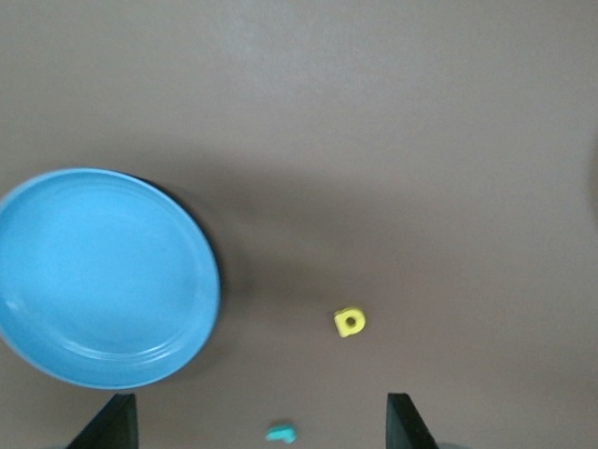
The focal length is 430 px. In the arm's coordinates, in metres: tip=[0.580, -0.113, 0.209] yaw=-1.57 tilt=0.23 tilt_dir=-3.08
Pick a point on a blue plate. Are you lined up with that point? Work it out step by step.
Blue plate: at (98, 279)
Spot straight below the gripper: (273, 231)
Gap right in the picture ≈ -0.157 m
Gap up in the picture ≈ -0.039 m
Picture right, in the arm's axes = (cos(yaw), sin(yaw)) = (cos(-1.57), sin(-1.57)) = (0.001, -1.000)
Picture up, in the arm's axes = (-sin(yaw), cos(yaw)) = (1.000, 0.001)
Move = gap right * picture right + gap up * picture up = -0.157 * (0.001, -1.000) + (-0.039) * (1.000, 0.001) = (-0.039, 0.157) m
Target = tip + move = (0.580, -0.113) + (-0.039, 0.157) = (0.541, 0.044) m
Distance to move = sqrt((-0.039)^2 + 0.157^2) = 0.162 m
Lined up (within 0.02 m)? 0.162 >= 0.02, so no
